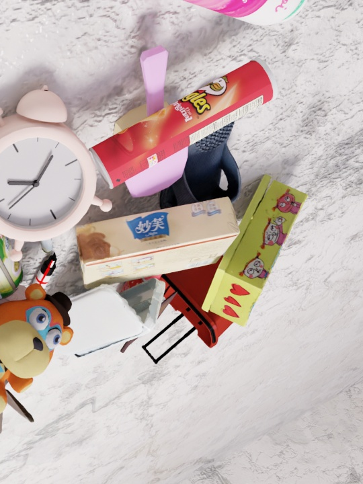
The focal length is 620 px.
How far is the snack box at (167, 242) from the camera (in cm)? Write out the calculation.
Edge pixels: (79, 258), (239, 228)
True size ~ 22.4 cm
Size in pixels = sqrt((239 - 79)**2 + (258 - 228)**2) = 163 px
Depth = focal length * true size / size in pixels = 620 * 22.4 / 163 = 85.2 cm
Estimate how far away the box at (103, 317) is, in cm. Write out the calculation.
Edge pixels: (55, 354), (164, 283)
True size ~ 20.0 cm
Size in pixels = sqrt((164 - 55)**2 + (354 - 283)**2) = 130 px
Depth = focal length * true size / size in pixels = 620 * 20.0 / 130 = 95.4 cm
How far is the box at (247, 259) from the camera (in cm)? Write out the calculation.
Edge pixels: (286, 185), (222, 317)
True size ~ 23.5 cm
Size in pixels = sqrt((286 - 222)**2 + (317 - 185)**2) = 147 px
Depth = focal length * true size / size in pixels = 620 * 23.5 / 147 = 99.1 cm
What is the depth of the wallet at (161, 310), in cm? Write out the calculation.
Edge pixels: (124, 282), (124, 353)
True size ~ 11.4 cm
Size in pixels = 353 - 282 = 71 px
Depth = focal length * true size / size in pixels = 620 * 11.4 / 71 = 99.5 cm
